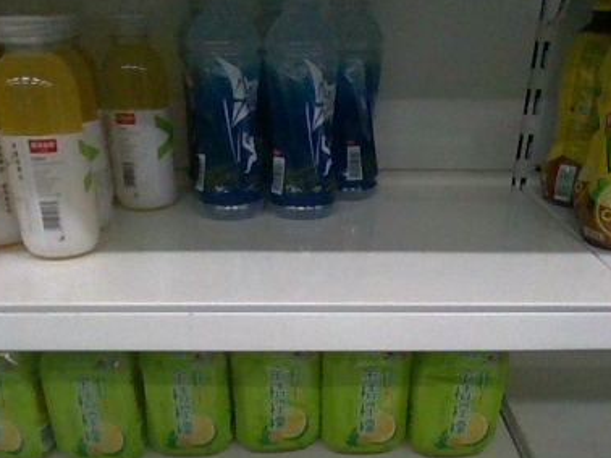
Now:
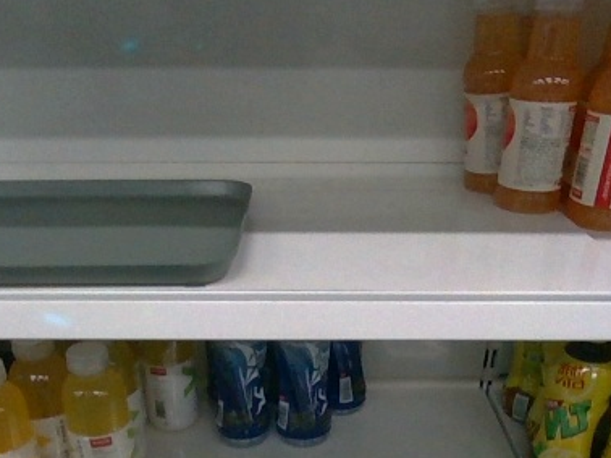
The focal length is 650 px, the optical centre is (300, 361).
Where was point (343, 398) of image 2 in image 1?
[351, 175]
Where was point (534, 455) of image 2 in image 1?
[590, 201]
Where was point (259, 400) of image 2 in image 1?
[249, 154]
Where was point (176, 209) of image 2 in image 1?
out of view
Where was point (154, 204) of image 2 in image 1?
out of view
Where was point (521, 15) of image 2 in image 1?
out of view
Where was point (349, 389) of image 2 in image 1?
[359, 163]
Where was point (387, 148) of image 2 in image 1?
out of view
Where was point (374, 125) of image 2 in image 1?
out of view
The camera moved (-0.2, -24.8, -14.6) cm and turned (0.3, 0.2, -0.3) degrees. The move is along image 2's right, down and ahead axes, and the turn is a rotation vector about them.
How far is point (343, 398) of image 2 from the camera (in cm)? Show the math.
Same point in image 1: (351, 175)
Lens distortion: small
Without the rotation = (351, 175) rotated by (-0.3, -0.2, 0.3) degrees = (350, 179)
Disparity in y = 179 − 398 = -219 px
Pixels from centre = 179 − 361 = -182 px
Depth = (focal length × move down − pixels from centre × move ahead) ÷ disparity = (650 × (-24.8) − (-182) × (-14.6)) ÷ (-219) = (-16120 − 2657.2) ÷ (-219) = -18777.2 ÷ (-219) = 85.7 cm
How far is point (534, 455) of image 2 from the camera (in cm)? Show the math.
Same point in image 1: (590, 201)
Lens distortion: small
Without the rotation = (590, 201) rotated by (-0.3, -0.2, 0.3) degrees = (588, 206)
Disparity in y = 206 − 455 = -249 px
Pixels from centre = 206 − 361 = -155 px
Depth = (focal length × move down − pixels from centre × move ahead) ÷ disparity = (650 × (-24.8) − (-155) × (-14.6)) ÷ (-249) = (-16120 − 2263) ÷ (-249) = -18383 ÷ (-249) = 73.8 cm
